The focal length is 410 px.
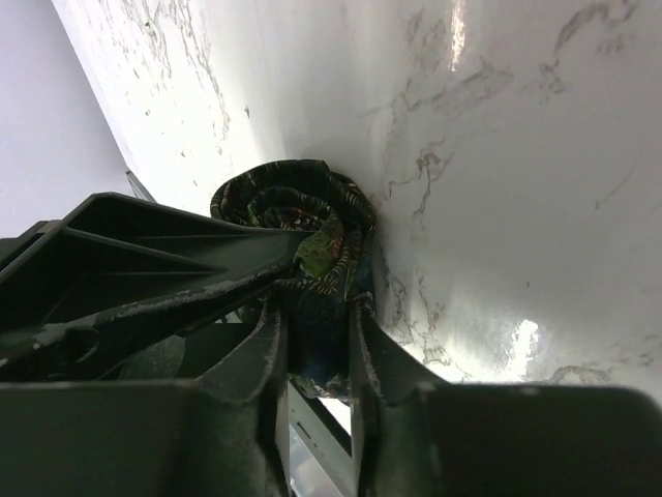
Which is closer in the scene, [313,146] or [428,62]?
[428,62]

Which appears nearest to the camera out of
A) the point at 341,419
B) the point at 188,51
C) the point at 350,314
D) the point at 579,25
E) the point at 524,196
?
the point at 579,25

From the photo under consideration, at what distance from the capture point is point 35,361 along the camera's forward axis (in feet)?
0.281

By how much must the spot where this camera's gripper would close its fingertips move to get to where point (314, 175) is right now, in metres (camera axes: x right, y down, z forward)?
(-0.003, -0.048, 0.001)

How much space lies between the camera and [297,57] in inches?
5.43

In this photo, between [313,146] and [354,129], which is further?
[313,146]

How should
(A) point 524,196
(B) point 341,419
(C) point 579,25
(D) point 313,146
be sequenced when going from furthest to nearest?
(B) point 341,419 > (D) point 313,146 > (A) point 524,196 > (C) point 579,25

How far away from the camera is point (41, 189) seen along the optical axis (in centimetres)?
67.8

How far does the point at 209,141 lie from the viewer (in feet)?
0.845

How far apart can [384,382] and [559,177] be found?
0.178 feet

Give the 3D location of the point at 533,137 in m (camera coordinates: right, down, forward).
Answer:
(0.042, -0.023, 0.083)

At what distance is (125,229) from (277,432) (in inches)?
4.24

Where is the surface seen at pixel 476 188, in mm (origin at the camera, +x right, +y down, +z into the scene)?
(37, -15, 101)

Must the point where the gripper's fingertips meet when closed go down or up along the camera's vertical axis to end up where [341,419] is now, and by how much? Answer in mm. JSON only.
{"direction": "down", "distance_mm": 108}

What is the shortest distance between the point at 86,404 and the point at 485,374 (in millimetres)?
125

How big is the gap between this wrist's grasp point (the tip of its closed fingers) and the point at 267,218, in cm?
4.2

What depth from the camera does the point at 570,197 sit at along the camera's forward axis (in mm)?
82

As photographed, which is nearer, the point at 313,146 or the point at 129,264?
the point at 129,264

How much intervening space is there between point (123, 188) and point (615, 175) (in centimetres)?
82.0

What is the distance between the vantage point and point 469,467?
1.18 inches

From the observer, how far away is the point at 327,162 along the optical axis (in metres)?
0.153

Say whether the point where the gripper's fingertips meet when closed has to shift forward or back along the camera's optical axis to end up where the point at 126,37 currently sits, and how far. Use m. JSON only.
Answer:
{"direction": "forward", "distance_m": 0.163}

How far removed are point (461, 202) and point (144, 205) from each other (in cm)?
10.5

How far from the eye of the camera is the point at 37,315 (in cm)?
10.7

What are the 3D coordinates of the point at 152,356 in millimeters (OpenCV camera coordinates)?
(-62, 38, 141)

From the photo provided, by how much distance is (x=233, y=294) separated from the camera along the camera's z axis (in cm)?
12.0

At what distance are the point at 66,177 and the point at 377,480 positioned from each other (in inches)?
31.25
